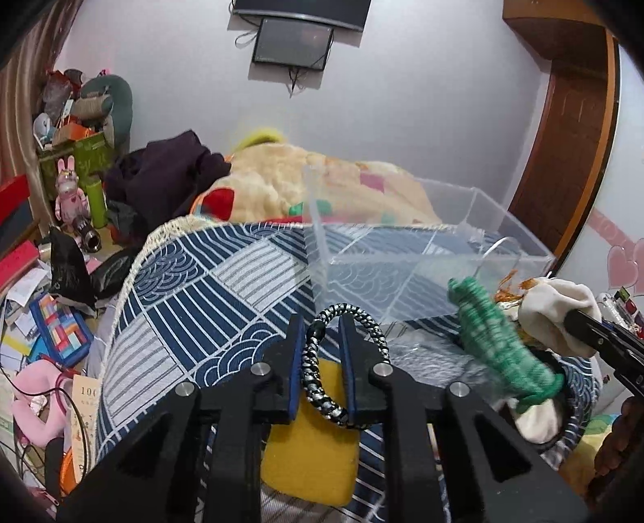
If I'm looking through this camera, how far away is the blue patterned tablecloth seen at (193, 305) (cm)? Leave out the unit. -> 18.7
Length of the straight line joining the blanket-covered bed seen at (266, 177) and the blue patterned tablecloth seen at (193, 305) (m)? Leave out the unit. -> 0.529
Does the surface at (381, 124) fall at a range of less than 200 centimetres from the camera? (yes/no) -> yes
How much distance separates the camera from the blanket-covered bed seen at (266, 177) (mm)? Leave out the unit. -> 644
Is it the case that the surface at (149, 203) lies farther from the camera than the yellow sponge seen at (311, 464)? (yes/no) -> yes
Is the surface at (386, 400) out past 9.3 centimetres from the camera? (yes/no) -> no
